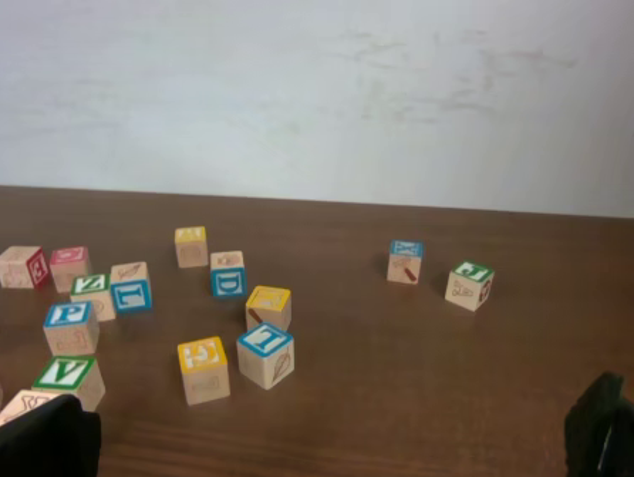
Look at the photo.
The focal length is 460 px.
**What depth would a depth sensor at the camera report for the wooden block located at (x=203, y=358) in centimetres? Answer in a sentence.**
From the lens, the wooden block located at (x=203, y=358) is about 32.0 cm away.

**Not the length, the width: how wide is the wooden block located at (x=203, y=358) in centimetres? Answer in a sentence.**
The span of the wooden block located at (x=203, y=358) from edge to edge is 2.9 cm.

